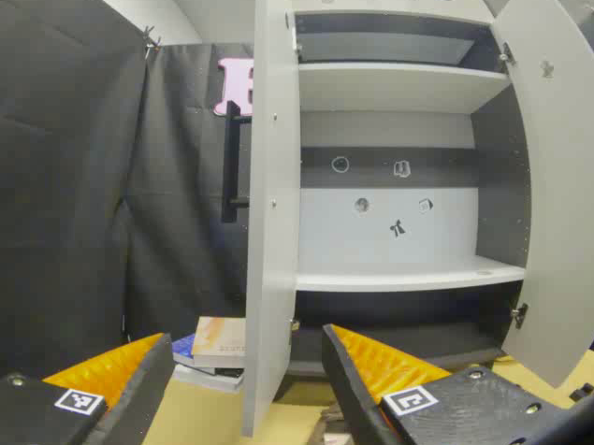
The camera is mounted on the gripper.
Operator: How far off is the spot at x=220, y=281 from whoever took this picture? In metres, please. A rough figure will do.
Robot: 1.05 m
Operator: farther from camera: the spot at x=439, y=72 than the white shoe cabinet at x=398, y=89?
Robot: No
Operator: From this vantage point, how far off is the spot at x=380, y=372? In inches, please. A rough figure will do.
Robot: 4 in
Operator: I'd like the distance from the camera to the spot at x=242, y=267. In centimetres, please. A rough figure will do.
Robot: 106 cm
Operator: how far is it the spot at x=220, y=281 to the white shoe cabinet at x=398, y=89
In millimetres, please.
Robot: 907 mm
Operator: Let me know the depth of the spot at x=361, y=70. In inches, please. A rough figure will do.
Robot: 21 in
